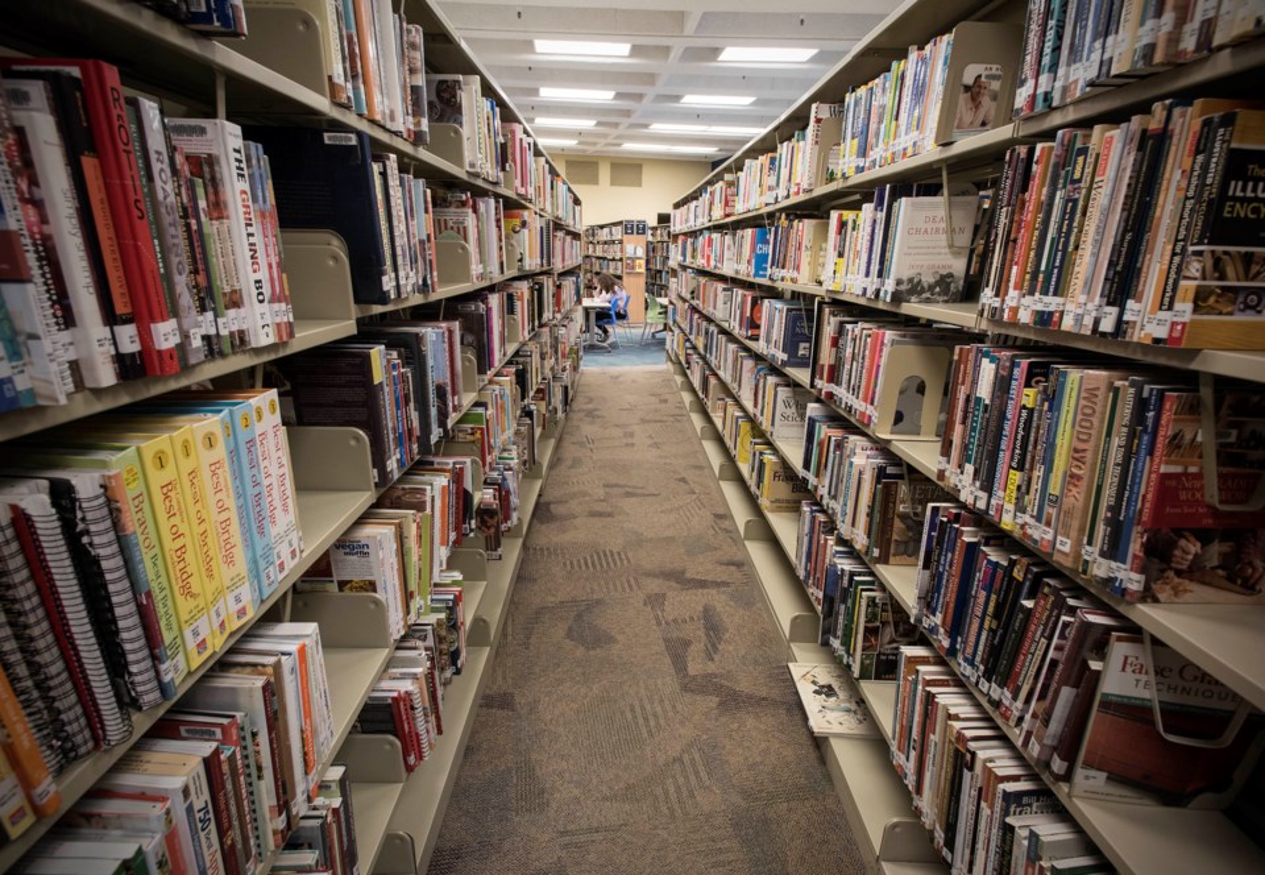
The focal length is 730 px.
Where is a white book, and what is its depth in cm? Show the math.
Position in the image: (239, 216)
Edges: (207, 119), (270, 343)
Apparent span = √((270 − 207)² + (343 − 119)²) = 233 px
Actual span ≈ 26.3 cm
Distance from the camera = focal length × actual span / apparent span = 730 × 26.3 / 233 = 82.4 cm
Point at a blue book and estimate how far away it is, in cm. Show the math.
Position in the image: (331, 197)
Edges: (287, 128), (389, 299)
Apparent span = √((389 − 287)² + (299 − 128)²) = 199 px
Actual span ≈ 30.9 cm
Distance from the camera = focal length × actual span / apparent span = 730 × 30.9 / 199 = 113.4 cm
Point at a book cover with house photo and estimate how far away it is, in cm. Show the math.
Position in the image: (930, 249)
Edges: (912, 302), (952, 197)
Apparent span = √((952 − 912)² + (302 − 197)²) = 112 px
Actual span ≈ 21.6 cm
Distance from the camera = focal length × actual span / apparent span = 730 × 21.6 / 112 = 140.8 cm
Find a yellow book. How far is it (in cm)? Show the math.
Position in the image: (174, 539)
Edges: (142, 436), (206, 660)
Apparent span = √((206 − 142)² + (660 − 436)²) = 233 px
Actual span ≈ 23.2 cm
Distance from the camera = focal length × actual span / apparent span = 730 × 23.2 / 233 = 72.7 cm
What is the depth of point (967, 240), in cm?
139.5
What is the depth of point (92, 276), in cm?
65.1
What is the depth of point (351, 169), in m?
1.130
